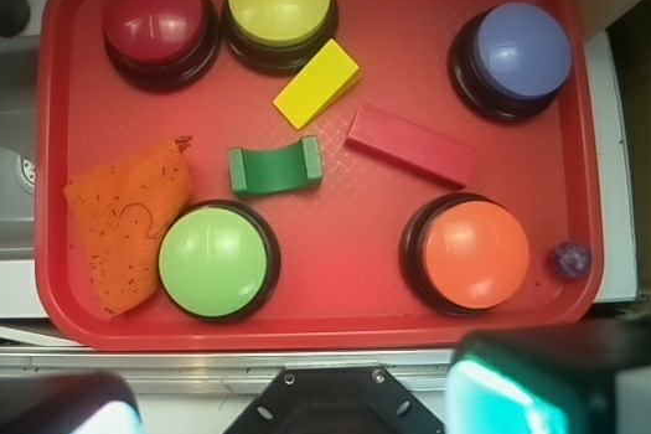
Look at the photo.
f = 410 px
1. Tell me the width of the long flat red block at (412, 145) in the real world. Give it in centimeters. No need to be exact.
3 cm
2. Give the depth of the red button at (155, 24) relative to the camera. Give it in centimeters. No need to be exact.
27 cm
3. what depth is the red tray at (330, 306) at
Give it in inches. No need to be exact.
12 in
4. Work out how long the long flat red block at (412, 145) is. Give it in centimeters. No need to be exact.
9 cm
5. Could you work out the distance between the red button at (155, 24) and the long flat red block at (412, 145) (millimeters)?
194 mm
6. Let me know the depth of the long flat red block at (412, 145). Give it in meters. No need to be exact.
0.28 m
